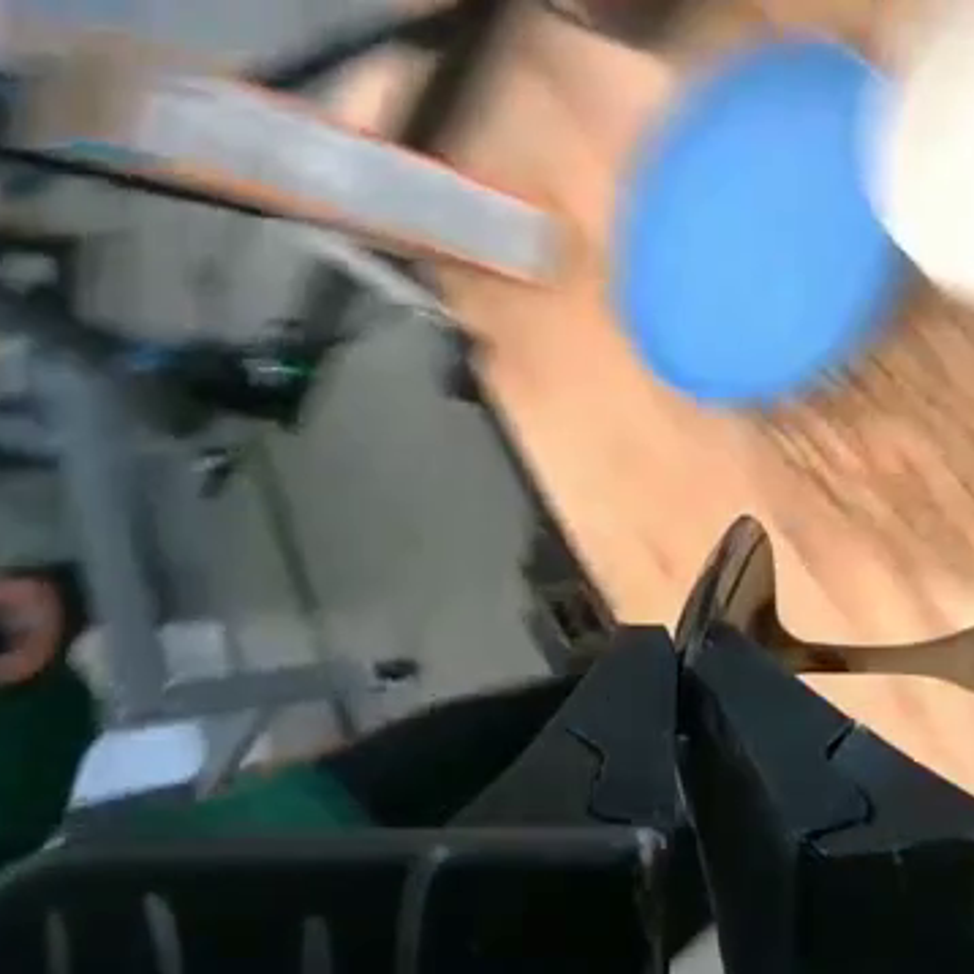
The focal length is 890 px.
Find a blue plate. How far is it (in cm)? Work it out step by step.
Position in the image: (763, 273)
Edges: (731, 62), (779, 399)
Apparent span = sqrt((779 - 731)^2 + (399 - 62)^2) = 340 px
True span: about 18.4 cm
Distance from the camera = focal length * true span / apparent span = 890 * 18.4 / 340 = 48.2 cm
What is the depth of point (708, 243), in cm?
51.3
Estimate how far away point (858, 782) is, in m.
0.065
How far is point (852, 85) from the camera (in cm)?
44.4
